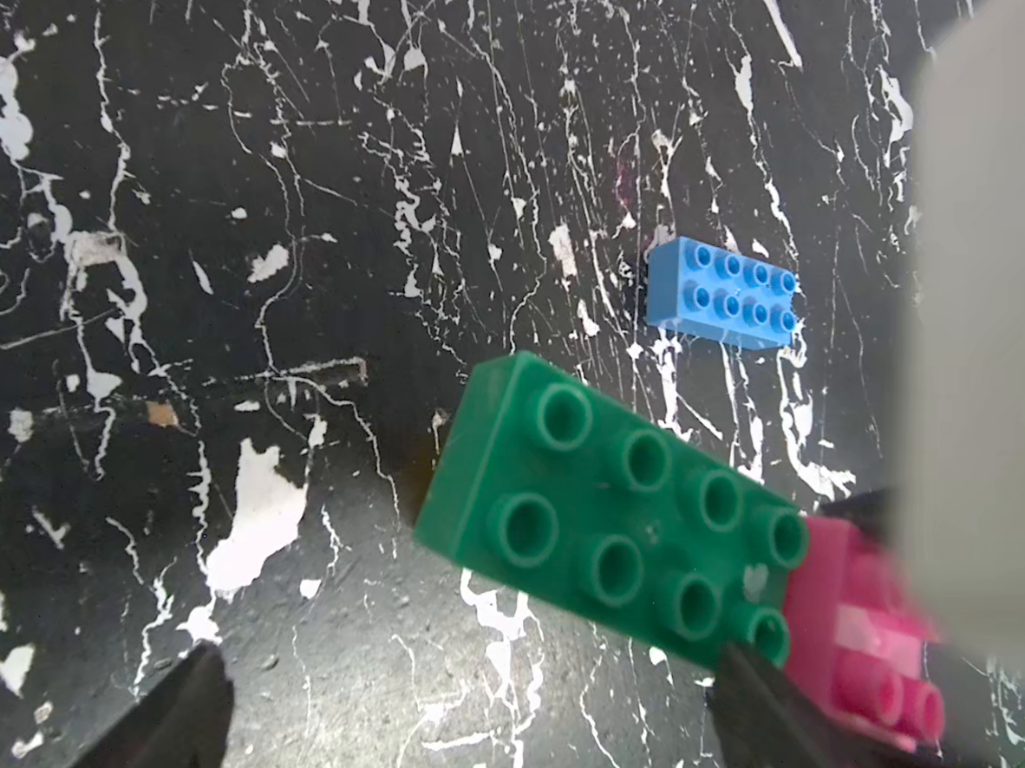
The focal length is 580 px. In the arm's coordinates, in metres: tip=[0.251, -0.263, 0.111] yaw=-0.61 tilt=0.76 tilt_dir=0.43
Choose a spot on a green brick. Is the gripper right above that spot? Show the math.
Green brick: at (573, 501)
Where the gripper would land: (342, 566)
Error right in the image: about 0.008 m
Error up in the image: about 0.027 m
Image right, in the arm's axes = (cos(yaw), sin(yaw)) = (cos(-0.61), sin(-0.61)) = (0.820, -0.573)
Image up, in the arm's axes = (-sin(yaw), cos(yaw)) = (0.573, 0.820)
Move = error right * image right + error up * image up = 0.008 * (0.820, -0.573) + 0.027 * (0.573, 0.820) = (0.022, 0.018) m
Goal = tip + move = (0.251, -0.263) + (0.022, 0.018) = (0.273, -0.245) m
Distance to move = sqrt(0.022^2 + 0.018^2) = 0.028 m
Lined up (within 0.02 m)? 0.028 >= 0.02, so no
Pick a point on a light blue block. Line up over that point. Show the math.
Light blue block: at (717, 296)
Where the gripper would land: (342, 566)
Error right in the image: about 0.144 m
Error up in the image: about 0.091 m
Image right, in the arm's axes = (cos(yaw), sin(yaw)) = (cos(-0.61), sin(-0.61)) = (0.820, -0.573)
Image up, in the arm's axes = (-sin(yaw), cos(yaw)) = (0.573, 0.820)
Move = error right * image right + error up * image up = 0.144 * (0.820, -0.573) + 0.091 * (0.573, 0.820) = (0.170, -0.008) m
Goal = tip + move = (0.251, -0.263) + (0.170, -0.008) = (0.421, -0.271) m
Distance to move = sqrt(0.170^2 + (-0.008)^2) = 0.170 m
Lined up to begin with (within 0.02 m)? 0.170 >= 0.02, so no
